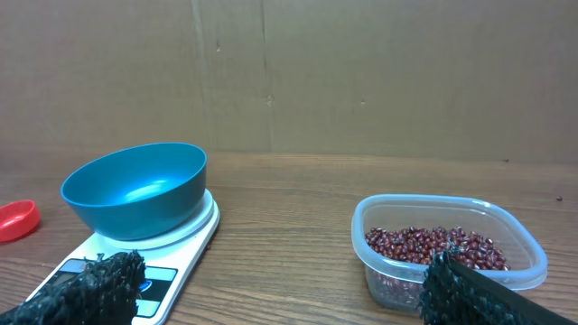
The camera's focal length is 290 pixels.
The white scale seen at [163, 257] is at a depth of 13.2 inches.
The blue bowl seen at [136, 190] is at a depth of 16.9 inches.
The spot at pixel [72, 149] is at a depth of 29.1 inches.
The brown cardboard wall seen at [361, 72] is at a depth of 21.9 inches.
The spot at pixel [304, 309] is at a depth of 11.5 inches.
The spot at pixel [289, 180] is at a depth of 21.2 inches.
